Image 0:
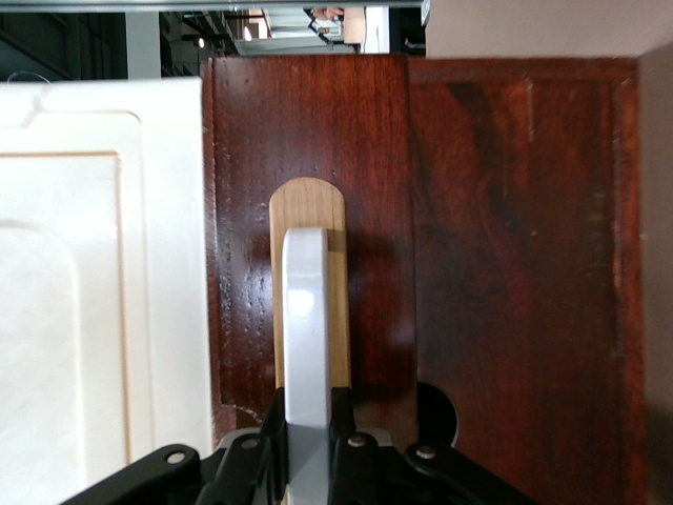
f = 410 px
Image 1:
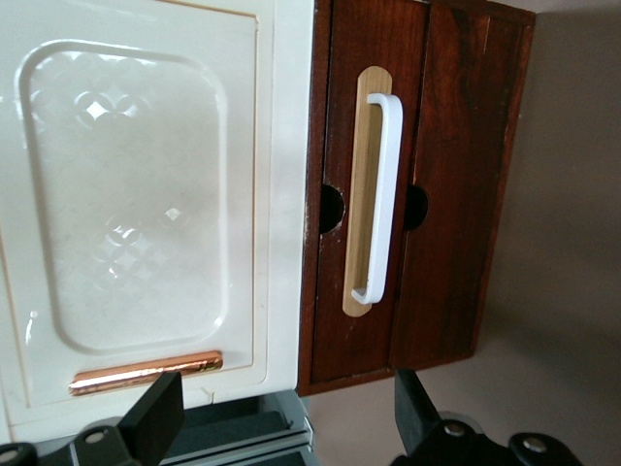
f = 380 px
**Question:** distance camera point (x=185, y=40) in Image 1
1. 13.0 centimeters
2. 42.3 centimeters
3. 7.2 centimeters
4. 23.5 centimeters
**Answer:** 4

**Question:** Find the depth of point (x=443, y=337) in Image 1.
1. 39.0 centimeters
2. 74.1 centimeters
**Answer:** 1

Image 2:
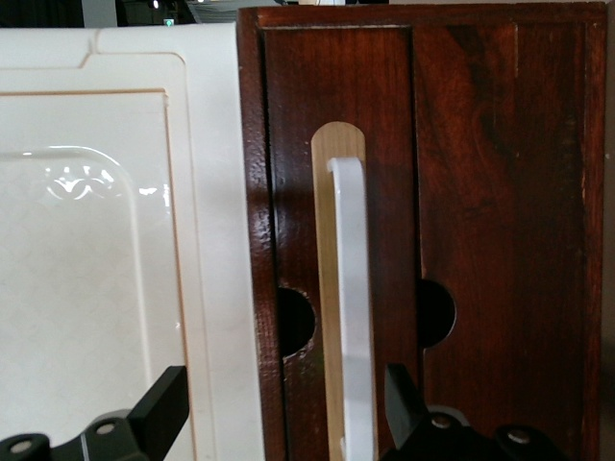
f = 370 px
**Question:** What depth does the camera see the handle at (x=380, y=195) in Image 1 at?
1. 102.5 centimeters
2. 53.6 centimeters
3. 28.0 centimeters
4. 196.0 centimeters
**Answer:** 3

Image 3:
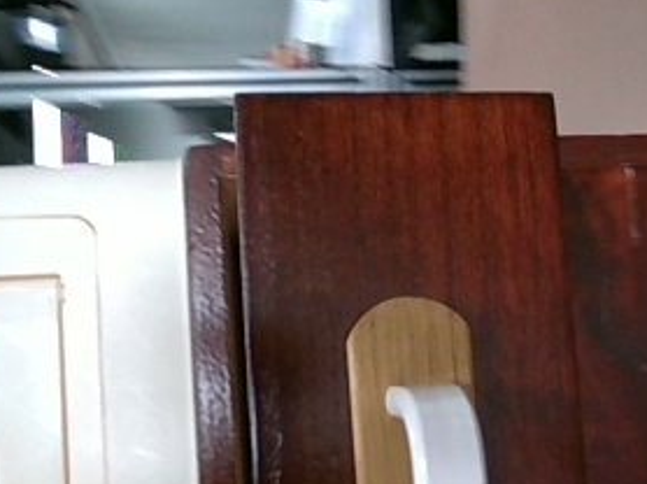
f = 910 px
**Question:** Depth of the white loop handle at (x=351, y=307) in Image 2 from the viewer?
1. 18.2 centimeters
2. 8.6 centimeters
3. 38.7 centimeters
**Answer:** 1

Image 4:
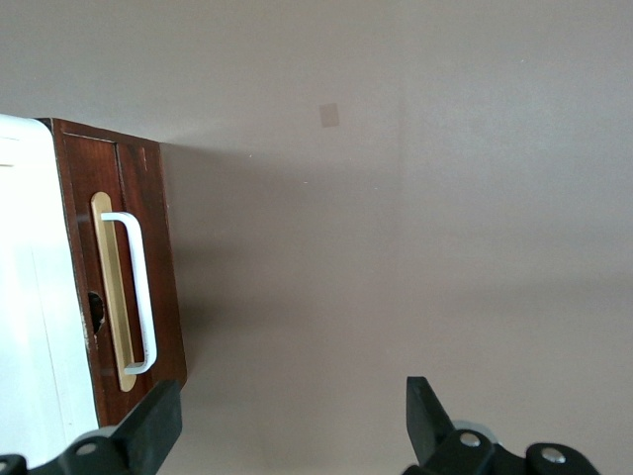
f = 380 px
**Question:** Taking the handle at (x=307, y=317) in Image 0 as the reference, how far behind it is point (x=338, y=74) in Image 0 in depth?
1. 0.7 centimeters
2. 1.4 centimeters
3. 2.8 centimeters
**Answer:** 3

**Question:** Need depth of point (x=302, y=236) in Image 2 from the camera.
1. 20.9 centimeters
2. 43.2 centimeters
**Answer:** 1

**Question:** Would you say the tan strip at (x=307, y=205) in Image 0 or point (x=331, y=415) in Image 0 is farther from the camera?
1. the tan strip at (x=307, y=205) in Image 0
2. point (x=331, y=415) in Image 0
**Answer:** 1

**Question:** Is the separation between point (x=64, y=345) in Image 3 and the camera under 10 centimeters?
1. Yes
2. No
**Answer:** 2

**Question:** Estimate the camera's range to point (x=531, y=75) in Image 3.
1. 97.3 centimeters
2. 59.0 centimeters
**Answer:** 2

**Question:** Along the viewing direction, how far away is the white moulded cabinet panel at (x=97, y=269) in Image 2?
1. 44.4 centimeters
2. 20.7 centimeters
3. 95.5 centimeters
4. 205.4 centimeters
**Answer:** 2

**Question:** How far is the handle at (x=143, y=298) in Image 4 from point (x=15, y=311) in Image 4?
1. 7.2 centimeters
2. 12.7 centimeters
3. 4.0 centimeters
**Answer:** 2

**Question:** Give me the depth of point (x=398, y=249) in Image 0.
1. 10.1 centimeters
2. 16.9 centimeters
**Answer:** 2

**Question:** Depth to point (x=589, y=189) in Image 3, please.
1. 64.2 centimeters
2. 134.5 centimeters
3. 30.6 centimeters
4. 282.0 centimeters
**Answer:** 3

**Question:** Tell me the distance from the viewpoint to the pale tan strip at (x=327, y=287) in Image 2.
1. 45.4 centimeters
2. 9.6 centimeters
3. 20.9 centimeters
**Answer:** 3

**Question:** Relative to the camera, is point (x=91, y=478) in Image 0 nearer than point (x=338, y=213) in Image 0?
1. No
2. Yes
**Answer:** 1

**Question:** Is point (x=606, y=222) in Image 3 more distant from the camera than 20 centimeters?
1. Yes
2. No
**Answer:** 1

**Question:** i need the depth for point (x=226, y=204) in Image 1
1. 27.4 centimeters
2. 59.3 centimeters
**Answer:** 1

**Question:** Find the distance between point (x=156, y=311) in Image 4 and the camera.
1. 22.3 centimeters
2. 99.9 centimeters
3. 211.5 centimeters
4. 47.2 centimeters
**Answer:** 4

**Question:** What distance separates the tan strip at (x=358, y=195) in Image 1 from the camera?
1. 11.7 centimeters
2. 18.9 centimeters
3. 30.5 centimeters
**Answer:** 3

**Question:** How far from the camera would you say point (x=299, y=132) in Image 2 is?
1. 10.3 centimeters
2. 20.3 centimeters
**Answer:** 2

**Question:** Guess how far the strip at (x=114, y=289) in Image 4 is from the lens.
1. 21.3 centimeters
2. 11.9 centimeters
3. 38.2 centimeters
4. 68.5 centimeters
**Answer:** 3

